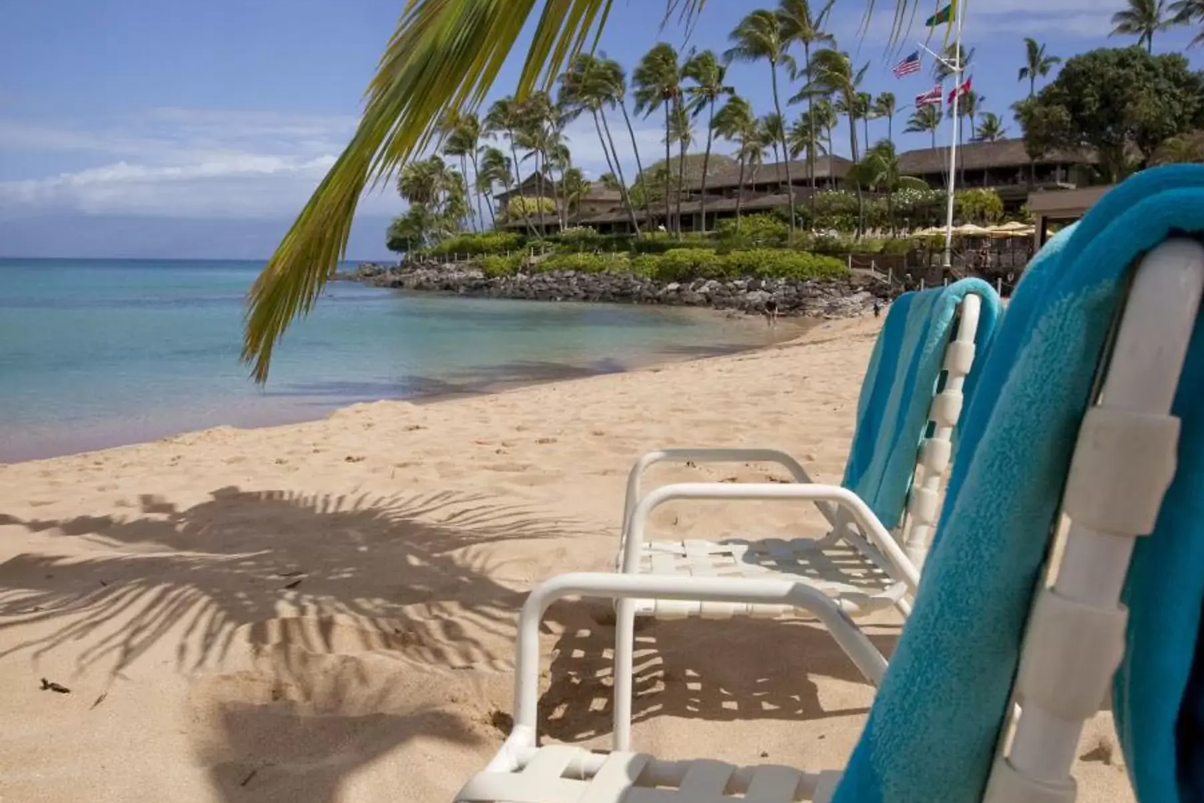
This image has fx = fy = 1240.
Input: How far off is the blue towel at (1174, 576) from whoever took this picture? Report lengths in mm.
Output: 707 millimetres
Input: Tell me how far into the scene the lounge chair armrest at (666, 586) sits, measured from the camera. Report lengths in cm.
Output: 130.0 centimetres
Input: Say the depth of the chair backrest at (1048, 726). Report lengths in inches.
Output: 27.9 inches
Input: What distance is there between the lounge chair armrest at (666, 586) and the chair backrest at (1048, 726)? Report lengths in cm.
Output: 63.1 centimetres
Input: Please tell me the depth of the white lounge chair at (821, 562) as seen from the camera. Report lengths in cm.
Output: 189.0 centimetres
